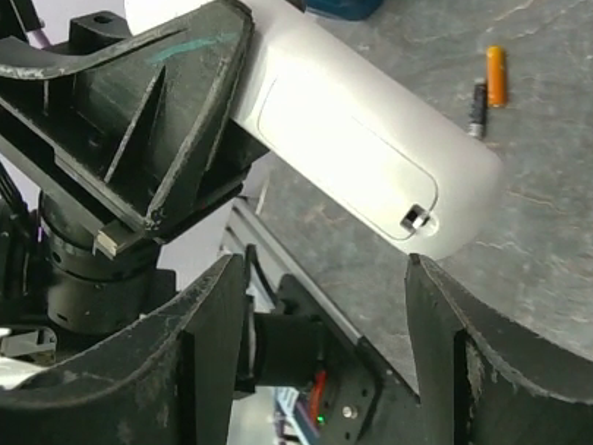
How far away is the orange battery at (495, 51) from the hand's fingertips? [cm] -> About 29.1 cm from the orange battery at (495, 51).
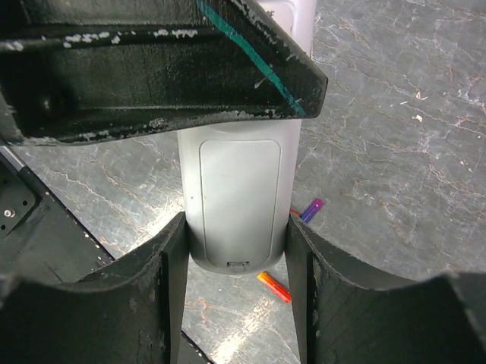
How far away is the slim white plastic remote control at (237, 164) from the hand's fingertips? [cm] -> About 4.9 cm from the slim white plastic remote control at (237, 164).
